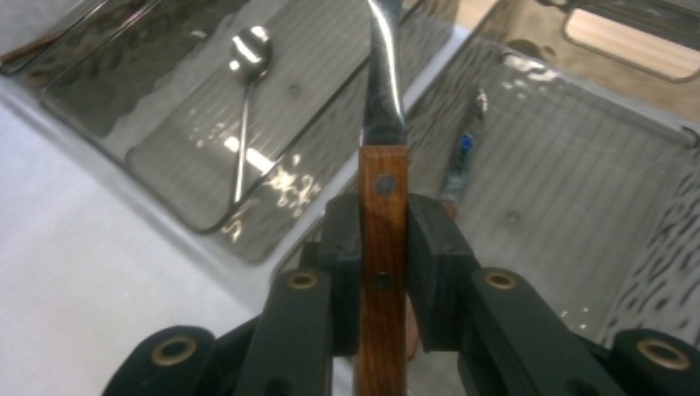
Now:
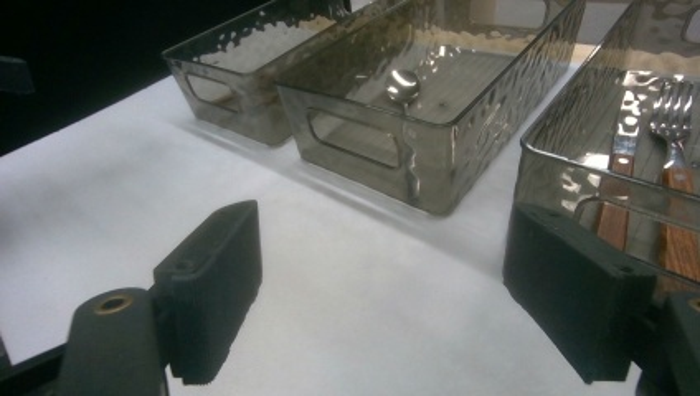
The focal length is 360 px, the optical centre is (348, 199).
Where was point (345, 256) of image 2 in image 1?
[155, 309]
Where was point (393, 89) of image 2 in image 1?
[236, 65]
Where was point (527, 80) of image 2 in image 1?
[360, 104]
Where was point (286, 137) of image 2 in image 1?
[110, 127]
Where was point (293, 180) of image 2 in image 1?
[113, 196]
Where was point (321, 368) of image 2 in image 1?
out of view
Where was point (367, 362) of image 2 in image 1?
out of view
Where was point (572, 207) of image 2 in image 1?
hidden
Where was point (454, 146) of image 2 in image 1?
[232, 237]
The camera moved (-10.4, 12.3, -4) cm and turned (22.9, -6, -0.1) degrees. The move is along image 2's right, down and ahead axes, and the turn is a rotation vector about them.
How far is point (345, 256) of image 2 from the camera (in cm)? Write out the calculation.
Match in image 1: (155, 309)
Lens distortion: small
With the camera's turn undone = (155, 309) rotated by (-22.9, 6, 0.1) degrees = (163, 486)
Disparity in y = 486 − 256 = 230 px
Pixels from centre = 486 − 199 = 287 px
Depth = (focal length × move down − pixels from centre × move ahead) / disparity = (360 × 12.3 − 287 × (-4)) / 230 = (4428 − (-1148)) / 230 = 5576 / 230 = 24.2 cm
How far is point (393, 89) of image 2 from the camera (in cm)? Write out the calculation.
Match in image 1: (236, 65)
Lens distortion: small
With the camera's turn undone = (236, 65) rotated by (-22.9, 6, 0.1) degrees = (282, 216)
Disparity in y = 216 − 89 = 127 px
Pixels from centre = 216 − 199 = 17 px
Depth = (focal length × move down − pixels from centre × move ahead) / disparity = (360 × 12.3 − 17 × (-4)) / 127 = (4428 − (-68)) / 127 = 4496 / 127 = 35.4 cm
